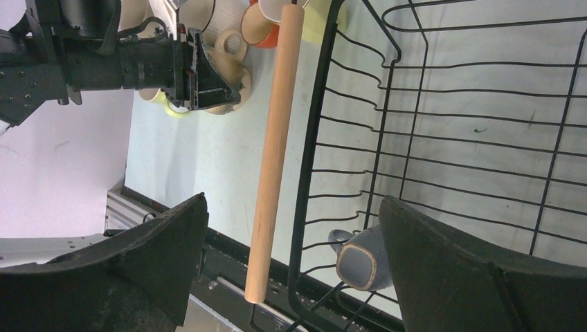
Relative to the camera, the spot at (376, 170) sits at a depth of 38.9 centimetres.
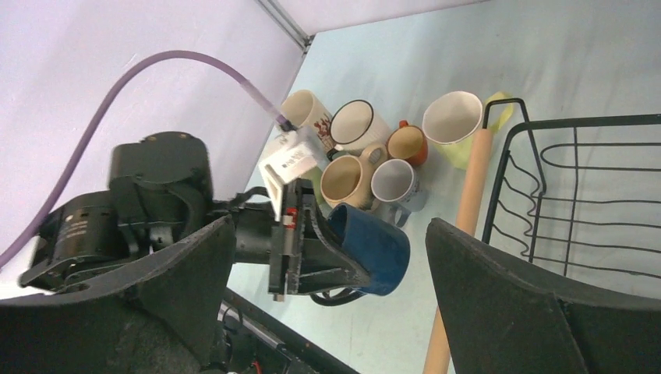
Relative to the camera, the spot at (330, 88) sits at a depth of 81.0 centimetres.
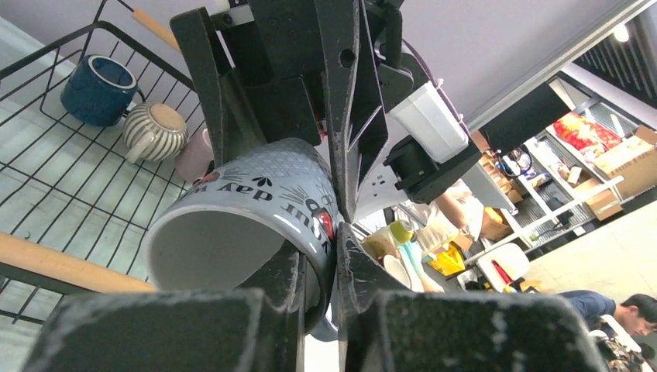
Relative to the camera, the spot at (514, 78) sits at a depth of 75.9 centimetres.
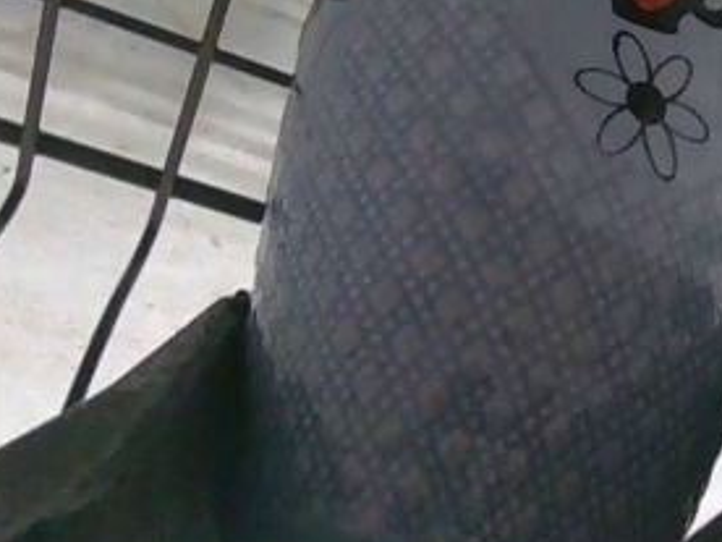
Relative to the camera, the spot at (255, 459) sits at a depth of 12.2 centimetres.
